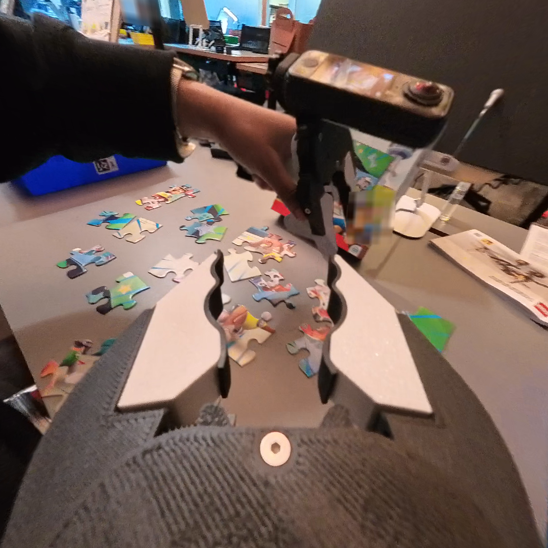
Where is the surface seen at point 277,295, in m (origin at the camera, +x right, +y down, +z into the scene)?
(0.005, 0.029, 0.332)

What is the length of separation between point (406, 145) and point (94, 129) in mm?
250

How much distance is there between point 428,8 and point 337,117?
35.3cm

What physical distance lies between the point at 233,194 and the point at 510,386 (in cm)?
51.4

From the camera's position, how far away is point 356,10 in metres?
0.407

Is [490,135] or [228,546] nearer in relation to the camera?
[228,546]

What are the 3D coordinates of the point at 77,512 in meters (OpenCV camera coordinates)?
(-0.033, 0.040, 0.042)

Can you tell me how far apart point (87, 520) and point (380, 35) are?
57.3 centimetres

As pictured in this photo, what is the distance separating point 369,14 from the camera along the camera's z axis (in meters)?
0.395

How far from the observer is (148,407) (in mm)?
61

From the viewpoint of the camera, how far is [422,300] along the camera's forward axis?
13.59 inches

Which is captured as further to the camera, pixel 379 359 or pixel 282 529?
pixel 379 359

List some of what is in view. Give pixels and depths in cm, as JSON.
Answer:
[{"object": "blue bin", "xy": [76, 174], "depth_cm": 48.5}, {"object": "box", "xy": [374, 162], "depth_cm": 36.0}, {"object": "open booklet", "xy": [507, 271], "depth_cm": 39.4}, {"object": "black panel", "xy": [462, 42], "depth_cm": 33.3}]

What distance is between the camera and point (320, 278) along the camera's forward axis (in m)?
0.361

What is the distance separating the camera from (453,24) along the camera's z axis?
33.6 centimetres

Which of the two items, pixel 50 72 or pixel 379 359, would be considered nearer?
pixel 379 359

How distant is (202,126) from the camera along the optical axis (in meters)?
0.226

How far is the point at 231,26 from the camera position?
4671mm
